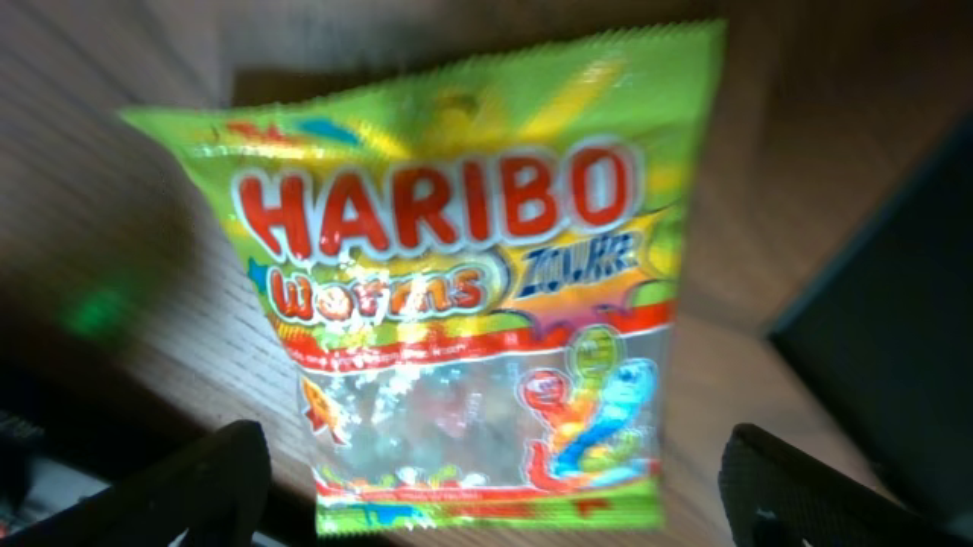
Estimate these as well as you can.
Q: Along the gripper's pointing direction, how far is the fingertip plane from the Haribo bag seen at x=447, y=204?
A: Approx. 5.7 cm.
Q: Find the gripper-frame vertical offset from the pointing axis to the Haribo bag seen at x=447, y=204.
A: 3.1 cm up.
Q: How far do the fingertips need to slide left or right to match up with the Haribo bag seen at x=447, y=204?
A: 1.0 cm to the left.
